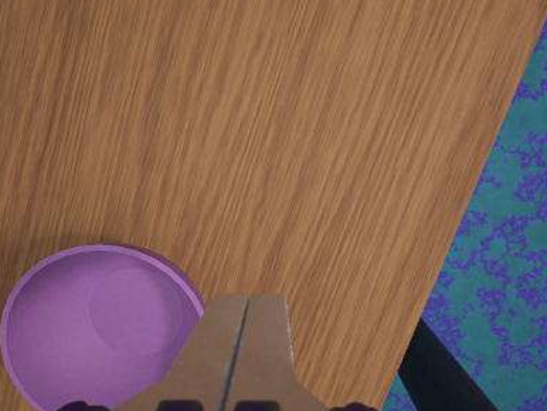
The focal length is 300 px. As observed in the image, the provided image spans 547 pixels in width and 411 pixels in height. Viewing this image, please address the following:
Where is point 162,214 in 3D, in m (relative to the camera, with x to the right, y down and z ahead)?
(-0.066, 0.005, 0.185)

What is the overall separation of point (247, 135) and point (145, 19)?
8.5cm

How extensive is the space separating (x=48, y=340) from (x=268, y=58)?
0.204 meters

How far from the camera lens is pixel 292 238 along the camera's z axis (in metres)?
0.185

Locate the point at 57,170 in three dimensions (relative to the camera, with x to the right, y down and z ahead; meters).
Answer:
(-0.126, -0.021, 0.182)

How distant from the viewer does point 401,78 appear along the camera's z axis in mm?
165

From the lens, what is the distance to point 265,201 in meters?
0.181

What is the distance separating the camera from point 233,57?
0.545 ft

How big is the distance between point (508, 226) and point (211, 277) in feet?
3.563

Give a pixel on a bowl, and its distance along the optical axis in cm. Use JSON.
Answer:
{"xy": [97, 325], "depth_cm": 19.5}

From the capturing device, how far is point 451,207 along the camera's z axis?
0.584 feet

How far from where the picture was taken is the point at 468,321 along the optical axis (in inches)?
39.20

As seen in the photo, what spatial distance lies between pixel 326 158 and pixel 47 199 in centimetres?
16.8

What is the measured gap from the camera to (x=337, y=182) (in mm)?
177

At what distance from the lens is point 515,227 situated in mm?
931
